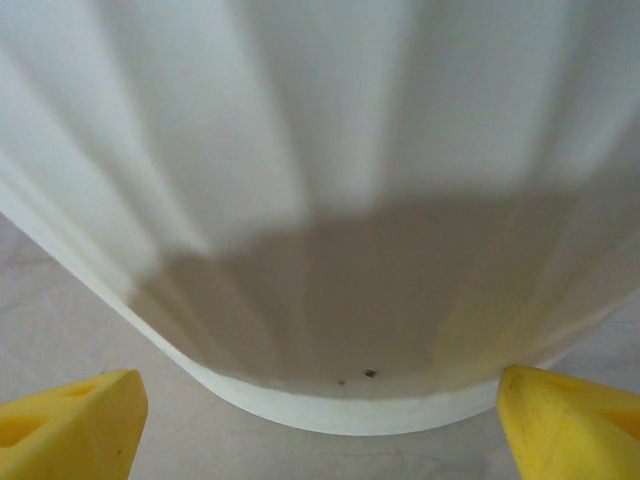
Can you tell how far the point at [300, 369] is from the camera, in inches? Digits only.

3.6

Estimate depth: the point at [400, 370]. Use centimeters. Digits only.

8.8

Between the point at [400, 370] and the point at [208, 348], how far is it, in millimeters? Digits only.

44

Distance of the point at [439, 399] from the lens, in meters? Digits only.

0.107

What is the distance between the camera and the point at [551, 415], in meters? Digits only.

0.074

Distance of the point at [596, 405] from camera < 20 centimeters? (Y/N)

Y

